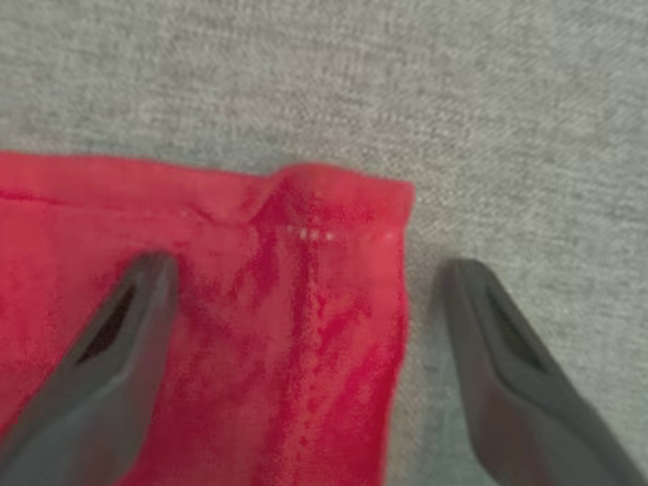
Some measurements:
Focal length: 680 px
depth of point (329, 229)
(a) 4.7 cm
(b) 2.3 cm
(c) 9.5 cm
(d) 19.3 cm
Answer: (c)
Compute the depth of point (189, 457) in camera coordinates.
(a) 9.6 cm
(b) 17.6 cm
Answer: (a)
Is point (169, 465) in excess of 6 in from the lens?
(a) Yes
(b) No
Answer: (b)
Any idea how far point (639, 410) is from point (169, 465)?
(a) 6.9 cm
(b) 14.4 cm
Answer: (a)
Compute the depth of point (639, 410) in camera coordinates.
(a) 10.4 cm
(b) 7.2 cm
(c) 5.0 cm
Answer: (a)
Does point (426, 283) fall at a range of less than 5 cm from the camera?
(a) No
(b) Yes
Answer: (a)
